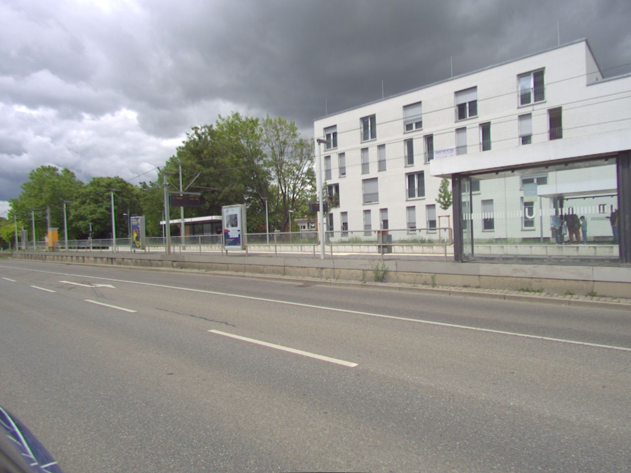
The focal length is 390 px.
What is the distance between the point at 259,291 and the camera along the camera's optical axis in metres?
12.7

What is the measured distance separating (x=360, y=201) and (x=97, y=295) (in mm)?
29070

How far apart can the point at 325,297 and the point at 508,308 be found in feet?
14.7

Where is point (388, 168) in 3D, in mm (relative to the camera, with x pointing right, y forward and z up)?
(6901, 36962, 6311)

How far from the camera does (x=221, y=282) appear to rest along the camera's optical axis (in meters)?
16.1

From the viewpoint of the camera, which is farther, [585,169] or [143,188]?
[143,188]

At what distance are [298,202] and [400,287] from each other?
54.6 m

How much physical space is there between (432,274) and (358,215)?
2912 centimetres

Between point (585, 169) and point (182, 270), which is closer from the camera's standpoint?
point (585, 169)

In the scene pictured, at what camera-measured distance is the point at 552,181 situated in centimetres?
2763

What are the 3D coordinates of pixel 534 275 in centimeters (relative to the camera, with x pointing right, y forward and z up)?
(499, 880, -86)

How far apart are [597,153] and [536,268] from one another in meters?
2.64

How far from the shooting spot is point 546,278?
28.3 ft

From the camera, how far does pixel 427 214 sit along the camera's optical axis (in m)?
34.6

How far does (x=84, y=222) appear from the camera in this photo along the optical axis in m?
78.4

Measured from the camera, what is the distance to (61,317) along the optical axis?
29.7ft

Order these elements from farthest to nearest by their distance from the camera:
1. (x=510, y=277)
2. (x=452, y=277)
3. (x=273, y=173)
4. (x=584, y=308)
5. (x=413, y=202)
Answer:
(x=273, y=173) > (x=413, y=202) > (x=452, y=277) > (x=510, y=277) > (x=584, y=308)

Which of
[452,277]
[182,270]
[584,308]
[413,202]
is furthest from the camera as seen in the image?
[413,202]

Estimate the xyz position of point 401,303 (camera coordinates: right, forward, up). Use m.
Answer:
(2.10, 9.57, -1.59)

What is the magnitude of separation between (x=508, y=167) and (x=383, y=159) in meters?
29.1

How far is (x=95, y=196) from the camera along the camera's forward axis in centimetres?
7996

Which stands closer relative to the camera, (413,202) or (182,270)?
(182,270)

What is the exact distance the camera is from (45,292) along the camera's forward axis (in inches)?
566
